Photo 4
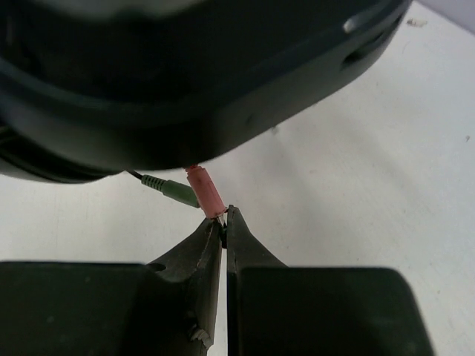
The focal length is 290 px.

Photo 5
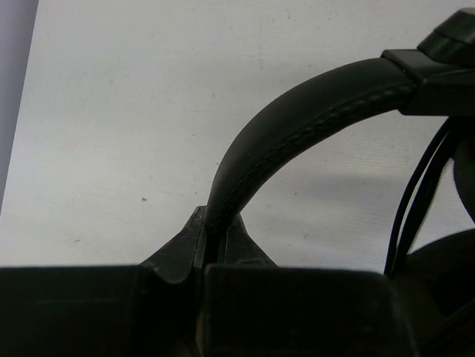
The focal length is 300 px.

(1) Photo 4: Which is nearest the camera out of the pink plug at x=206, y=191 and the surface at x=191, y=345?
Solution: the surface at x=191, y=345
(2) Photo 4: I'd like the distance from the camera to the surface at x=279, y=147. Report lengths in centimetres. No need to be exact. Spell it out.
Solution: thirty-three centimetres
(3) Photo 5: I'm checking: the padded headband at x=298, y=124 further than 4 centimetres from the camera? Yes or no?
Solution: yes
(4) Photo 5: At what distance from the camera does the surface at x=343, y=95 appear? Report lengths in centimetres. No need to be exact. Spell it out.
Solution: nine centimetres
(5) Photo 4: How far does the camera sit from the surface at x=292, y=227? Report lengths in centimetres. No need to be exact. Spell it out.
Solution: twenty-six centimetres
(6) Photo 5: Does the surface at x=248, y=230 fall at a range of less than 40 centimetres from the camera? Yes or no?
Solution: yes
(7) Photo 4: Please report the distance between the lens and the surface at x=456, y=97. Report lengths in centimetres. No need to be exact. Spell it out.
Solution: thirty-six centimetres
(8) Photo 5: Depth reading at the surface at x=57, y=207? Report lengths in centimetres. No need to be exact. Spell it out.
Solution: forty-two centimetres
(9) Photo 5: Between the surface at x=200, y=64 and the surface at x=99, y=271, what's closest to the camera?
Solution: the surface at x=99, y=271
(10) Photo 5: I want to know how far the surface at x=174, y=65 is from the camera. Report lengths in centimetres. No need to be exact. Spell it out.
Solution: thirty-eight centimetres
